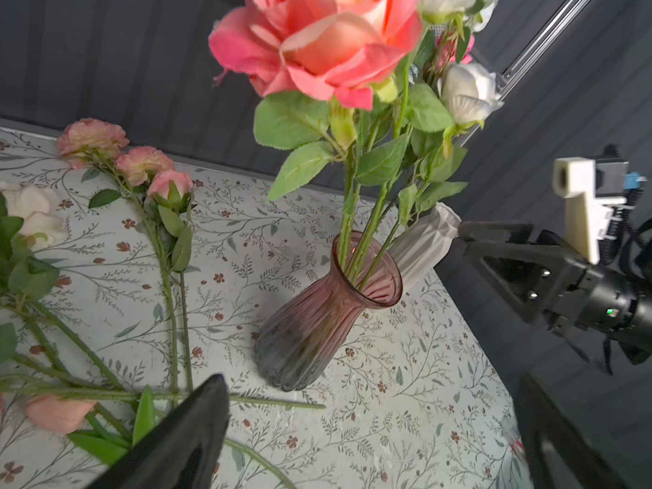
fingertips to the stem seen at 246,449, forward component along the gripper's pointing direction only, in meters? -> 0.142 meters
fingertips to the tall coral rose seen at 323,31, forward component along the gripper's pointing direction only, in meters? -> 0.061 meters
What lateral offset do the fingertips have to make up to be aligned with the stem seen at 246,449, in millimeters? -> 139 millimeters left
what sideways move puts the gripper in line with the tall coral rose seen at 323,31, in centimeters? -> 1.5 centimeters left
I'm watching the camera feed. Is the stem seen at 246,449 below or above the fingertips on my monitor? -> below
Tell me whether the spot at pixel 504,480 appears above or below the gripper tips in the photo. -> below
